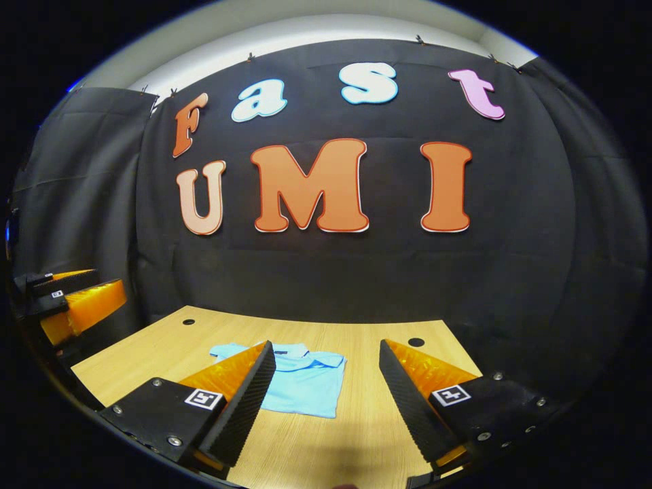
<question>Let me know the depth of the surface at (464, 256). In centimeters, please.</question>
<answer>58.6</answer>
<question>Say how far the surface at (389, 278) is from the surface at (480, 145). In centimeters, please.</question>
<answer>57.8</answer>
<question>how far is it the surface at (437, 313) to the surface at (454, 140)
In centimeters, please.</question>
<answer>63.8</answer>
